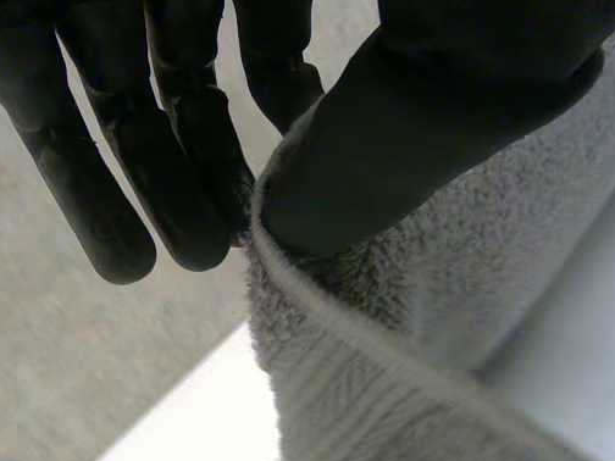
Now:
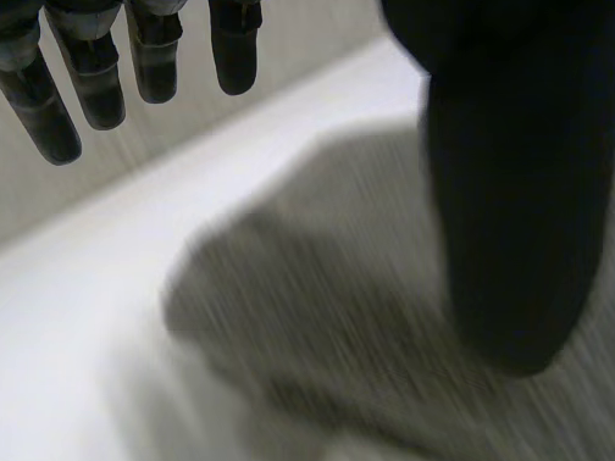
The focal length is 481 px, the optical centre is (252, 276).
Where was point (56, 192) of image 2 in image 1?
[241, 300]
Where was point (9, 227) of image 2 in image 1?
[211, 336]
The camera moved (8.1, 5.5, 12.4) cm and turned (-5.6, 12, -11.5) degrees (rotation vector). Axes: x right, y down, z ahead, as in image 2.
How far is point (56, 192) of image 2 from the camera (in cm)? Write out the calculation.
Same point in image 1: (241, 300)
Lens distortion: small
Corrected for the turn = (241, 300) rotated by (5.6, -12, 11.5) degrees = (139, 240)
Shift in x = 139 - 56 = 83 px
Pixels from centre = 139 - 252 = -113 px
Depth = (focal length * move right - pixels from centre * move ahead) / shift = (481 * 8.1 - (-113) * 12.4) / 83 = (3896.1 - (-1401.2)) / 83 = 5297.3 / 83 = 63.8 cm
